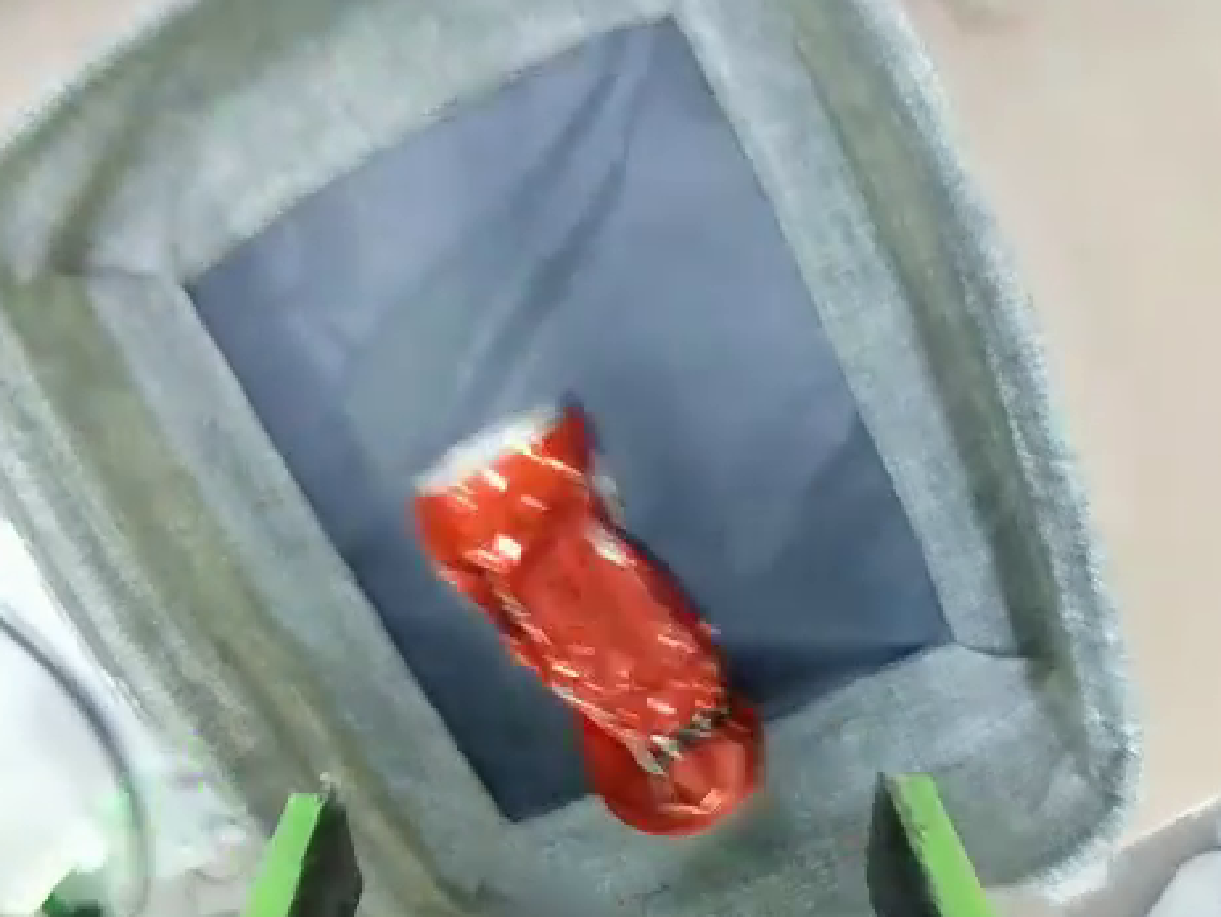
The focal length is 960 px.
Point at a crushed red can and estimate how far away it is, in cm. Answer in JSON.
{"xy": [516, 519], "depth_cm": 23.0}
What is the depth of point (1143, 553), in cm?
28.9
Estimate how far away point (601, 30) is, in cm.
23.1
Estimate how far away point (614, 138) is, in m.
0.24
